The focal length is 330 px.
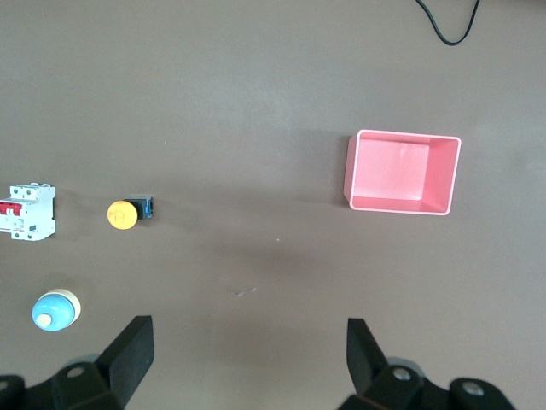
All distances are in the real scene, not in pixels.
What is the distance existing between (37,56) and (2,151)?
150mm

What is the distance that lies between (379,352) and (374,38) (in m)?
0.483

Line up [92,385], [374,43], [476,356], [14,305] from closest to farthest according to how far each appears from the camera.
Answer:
1. [92,385]
2. [374,43]
3. [14,305]
4. [476,356]

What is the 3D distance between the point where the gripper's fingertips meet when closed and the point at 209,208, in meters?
0.370

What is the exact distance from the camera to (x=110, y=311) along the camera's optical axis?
1.774ft

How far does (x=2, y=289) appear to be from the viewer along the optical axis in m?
0.526

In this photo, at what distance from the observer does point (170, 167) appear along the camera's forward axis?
0.504 m

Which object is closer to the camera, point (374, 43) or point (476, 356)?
point (374, 43)

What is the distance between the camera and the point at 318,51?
1.584 ft

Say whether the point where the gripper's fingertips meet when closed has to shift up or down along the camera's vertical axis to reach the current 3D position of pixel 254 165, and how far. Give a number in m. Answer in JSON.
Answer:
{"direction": "up", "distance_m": 0.123}

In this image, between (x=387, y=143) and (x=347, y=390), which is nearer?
(x=387, y=143)

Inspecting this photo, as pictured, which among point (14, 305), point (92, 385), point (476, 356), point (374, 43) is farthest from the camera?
point (476, 356)

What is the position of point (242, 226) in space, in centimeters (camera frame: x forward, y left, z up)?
(52.5, 5.1, -3.2)

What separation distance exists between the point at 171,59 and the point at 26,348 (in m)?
0.528

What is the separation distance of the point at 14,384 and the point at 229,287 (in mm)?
445

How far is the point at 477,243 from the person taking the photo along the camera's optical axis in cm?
54.6

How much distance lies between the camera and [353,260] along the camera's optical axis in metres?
0.543

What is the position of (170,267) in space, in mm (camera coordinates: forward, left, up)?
(532, 169, -99)

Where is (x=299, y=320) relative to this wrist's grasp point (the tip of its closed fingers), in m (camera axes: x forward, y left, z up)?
(0.393, -0.053, -0.133)

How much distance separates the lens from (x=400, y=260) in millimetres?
546

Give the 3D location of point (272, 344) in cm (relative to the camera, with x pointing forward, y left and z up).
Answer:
(56.3, 0.4, -23.6)

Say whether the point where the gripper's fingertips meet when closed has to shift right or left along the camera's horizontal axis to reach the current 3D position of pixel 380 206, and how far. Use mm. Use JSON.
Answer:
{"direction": "right", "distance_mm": 166}

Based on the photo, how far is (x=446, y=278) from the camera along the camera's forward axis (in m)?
0.555

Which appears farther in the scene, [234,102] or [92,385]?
[234,102]

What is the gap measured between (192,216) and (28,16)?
359mm

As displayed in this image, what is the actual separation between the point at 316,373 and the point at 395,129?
433mm

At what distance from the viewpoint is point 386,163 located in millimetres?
515
